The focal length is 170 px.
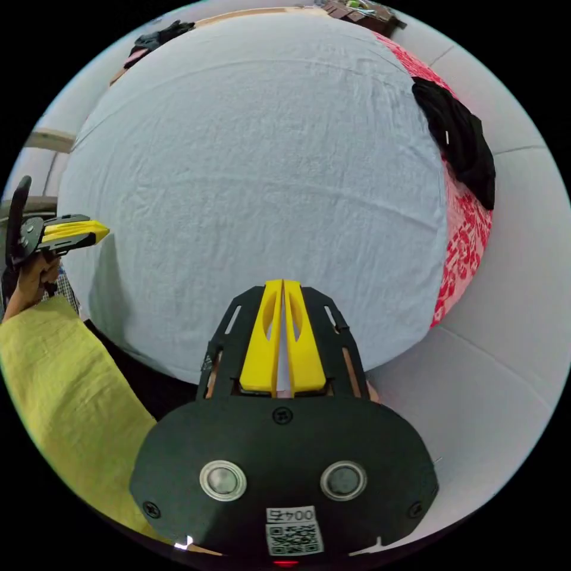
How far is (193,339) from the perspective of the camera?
35.7 centimetres

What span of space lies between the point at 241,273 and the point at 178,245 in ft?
0.503

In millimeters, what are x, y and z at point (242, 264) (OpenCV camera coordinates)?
(-81, -49, 319)

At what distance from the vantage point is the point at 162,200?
28.1 cm

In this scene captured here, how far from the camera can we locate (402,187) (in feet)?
0.923

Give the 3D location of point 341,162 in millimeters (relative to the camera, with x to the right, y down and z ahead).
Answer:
(119, -264, 272)

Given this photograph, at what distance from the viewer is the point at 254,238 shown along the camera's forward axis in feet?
1.010

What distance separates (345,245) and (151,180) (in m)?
0.469

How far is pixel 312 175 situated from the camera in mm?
280

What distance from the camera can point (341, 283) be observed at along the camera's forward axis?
1.077 ft

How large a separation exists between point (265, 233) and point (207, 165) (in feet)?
0.648

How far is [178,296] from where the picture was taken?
1.090ft

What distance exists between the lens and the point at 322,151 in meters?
0.267

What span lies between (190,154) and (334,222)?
0.347 m

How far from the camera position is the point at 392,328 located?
353 mm

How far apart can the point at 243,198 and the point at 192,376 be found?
460 mm

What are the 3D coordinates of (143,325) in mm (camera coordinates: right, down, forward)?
(-383, 97, 353)

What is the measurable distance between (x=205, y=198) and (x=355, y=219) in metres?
0.306
